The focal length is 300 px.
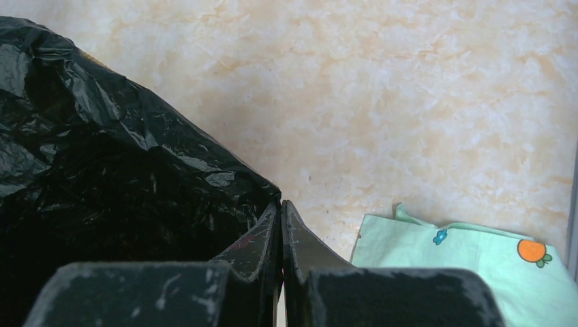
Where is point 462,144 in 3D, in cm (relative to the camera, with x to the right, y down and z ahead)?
(26.0, -3.2, 43.9)

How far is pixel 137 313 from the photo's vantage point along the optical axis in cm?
3.0

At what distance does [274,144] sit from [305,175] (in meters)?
0.068

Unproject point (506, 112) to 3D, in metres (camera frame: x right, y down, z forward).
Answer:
(0.327, -0.081, 0.440)

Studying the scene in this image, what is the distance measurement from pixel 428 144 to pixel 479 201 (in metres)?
0.112

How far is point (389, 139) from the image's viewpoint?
44.5cm

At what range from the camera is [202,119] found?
464mm

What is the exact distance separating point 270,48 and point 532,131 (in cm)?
41.7

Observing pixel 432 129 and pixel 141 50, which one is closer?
pixel 432 129

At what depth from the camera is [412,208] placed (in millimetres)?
434

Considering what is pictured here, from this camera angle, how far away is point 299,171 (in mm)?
448

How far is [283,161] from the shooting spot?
1.479 ft

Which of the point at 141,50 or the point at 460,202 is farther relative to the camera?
the point at 141,50

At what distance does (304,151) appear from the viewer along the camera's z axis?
0.451m

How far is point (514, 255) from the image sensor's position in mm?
408

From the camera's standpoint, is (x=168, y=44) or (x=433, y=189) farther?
(x=168, y=44)

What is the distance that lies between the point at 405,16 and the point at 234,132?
32.7 cm

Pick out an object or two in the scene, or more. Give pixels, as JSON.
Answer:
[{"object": "bag", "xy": [101, 157]}]
